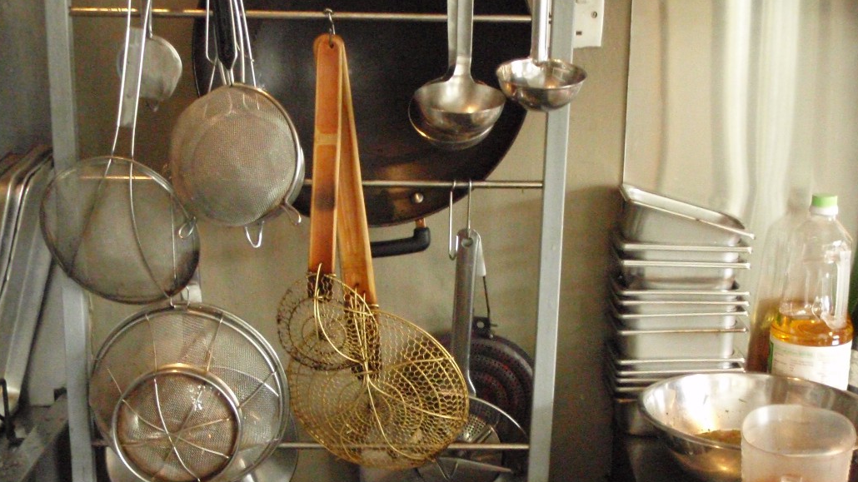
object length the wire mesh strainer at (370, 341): 53cm
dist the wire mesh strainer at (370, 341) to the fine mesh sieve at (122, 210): 34cm
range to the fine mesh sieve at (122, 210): 216cm
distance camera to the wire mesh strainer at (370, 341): 215cm
